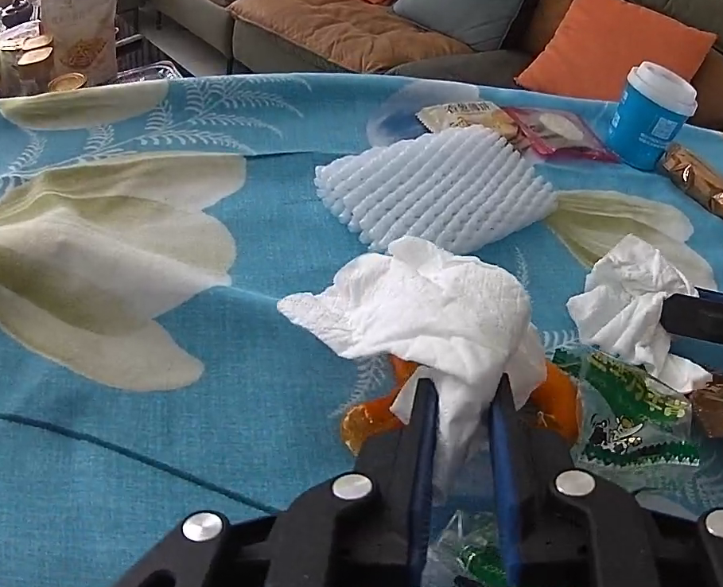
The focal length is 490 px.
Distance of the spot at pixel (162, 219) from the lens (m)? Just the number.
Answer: 0.209
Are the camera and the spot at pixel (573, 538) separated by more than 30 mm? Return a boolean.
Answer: true
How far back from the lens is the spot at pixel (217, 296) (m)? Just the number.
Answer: 0.180
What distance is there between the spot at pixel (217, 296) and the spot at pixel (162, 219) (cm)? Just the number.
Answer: 5.8
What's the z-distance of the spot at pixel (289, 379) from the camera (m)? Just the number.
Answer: 0.169
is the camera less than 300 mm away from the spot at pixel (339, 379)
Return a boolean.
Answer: true
